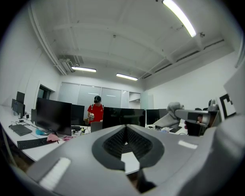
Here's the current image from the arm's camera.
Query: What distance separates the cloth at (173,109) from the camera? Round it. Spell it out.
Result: sixteen centimetres
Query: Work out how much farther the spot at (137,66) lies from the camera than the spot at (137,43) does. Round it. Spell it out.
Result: one hundred twenty-three centimetres
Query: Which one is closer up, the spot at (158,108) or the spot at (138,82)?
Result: the spot at (158,108)
